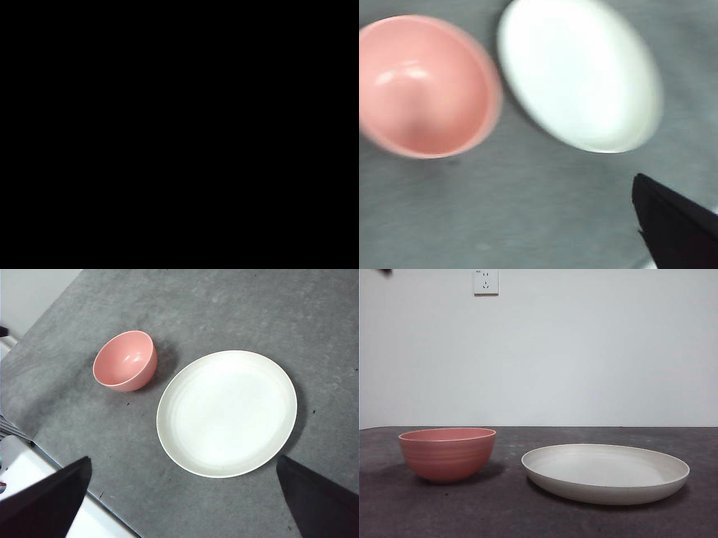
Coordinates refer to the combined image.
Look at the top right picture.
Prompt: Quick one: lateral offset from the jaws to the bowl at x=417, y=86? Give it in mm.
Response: left 71 millimetres

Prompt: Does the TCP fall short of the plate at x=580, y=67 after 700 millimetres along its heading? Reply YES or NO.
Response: NO

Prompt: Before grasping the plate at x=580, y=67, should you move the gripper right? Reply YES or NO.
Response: YES

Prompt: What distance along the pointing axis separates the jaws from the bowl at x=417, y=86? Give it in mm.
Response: about 212 millimetres

